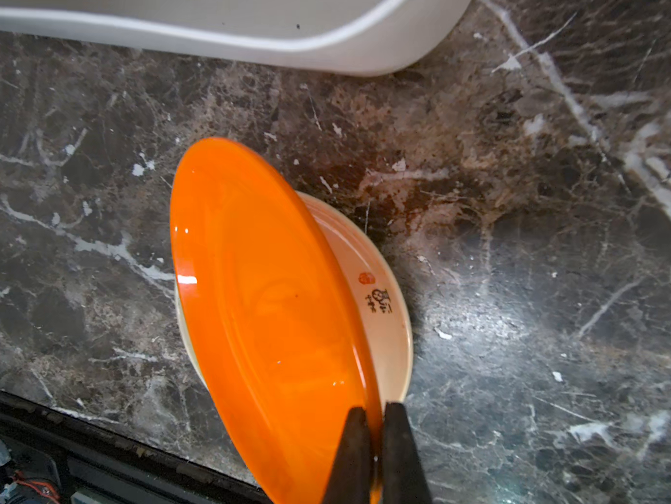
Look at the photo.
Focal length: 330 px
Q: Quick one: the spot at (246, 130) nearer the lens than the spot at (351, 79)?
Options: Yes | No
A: No
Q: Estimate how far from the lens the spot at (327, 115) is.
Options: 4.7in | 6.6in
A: 6.6in
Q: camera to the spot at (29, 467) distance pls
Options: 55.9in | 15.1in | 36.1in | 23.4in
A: 15.1in
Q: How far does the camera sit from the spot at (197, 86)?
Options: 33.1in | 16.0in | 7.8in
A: 7.8in
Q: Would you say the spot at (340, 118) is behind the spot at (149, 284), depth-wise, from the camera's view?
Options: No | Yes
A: No
